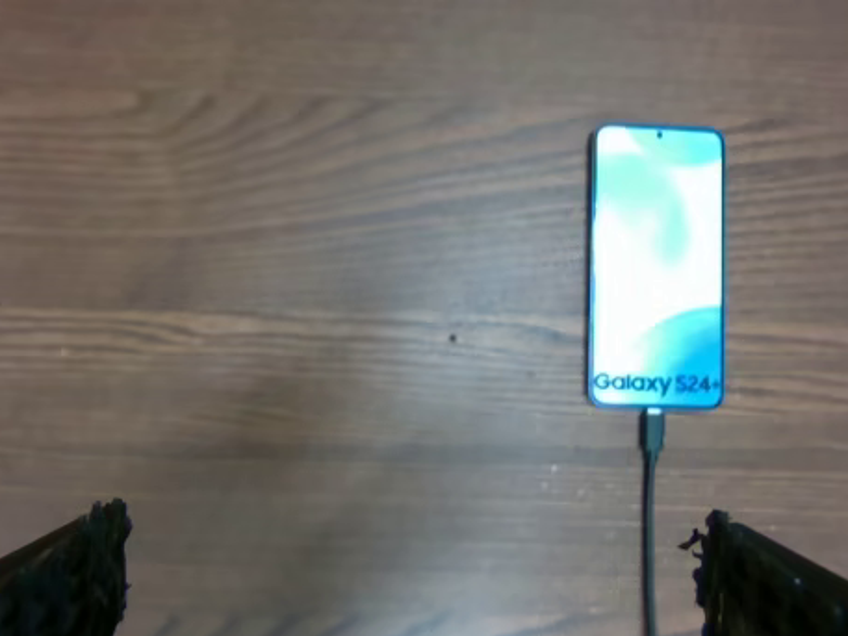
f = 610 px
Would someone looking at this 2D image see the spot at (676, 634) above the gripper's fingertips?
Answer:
no
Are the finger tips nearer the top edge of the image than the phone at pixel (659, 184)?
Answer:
no
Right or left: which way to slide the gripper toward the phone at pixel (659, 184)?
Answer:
right
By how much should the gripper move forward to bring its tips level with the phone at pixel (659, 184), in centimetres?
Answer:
approximately 26.4 cm
